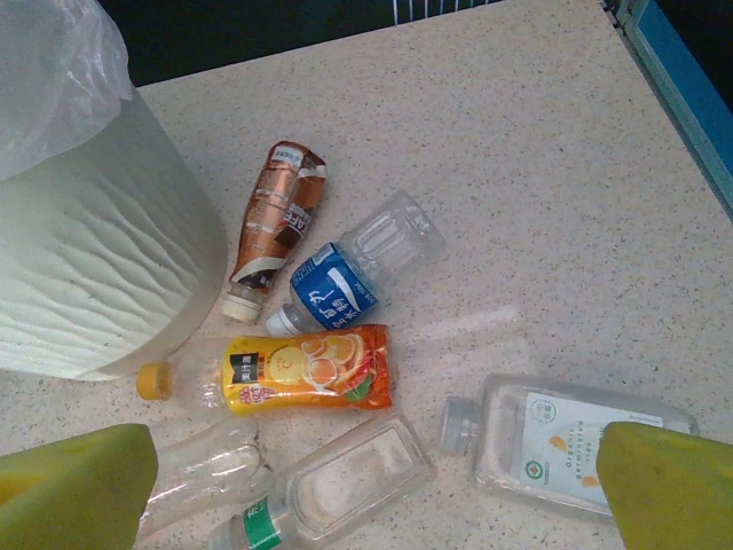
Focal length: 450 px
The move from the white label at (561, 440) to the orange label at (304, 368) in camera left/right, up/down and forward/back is 17.5 centimetres left, 4.2 centimetres up and 3.1 centimetres forward.
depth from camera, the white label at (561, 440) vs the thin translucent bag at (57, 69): farther
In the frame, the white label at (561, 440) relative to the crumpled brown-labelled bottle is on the right.
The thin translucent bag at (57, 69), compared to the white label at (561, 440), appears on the left side in the image.
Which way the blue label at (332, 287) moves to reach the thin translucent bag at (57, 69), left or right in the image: left.
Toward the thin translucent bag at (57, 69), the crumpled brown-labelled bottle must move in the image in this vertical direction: up.
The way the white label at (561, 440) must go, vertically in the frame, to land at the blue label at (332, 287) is up.
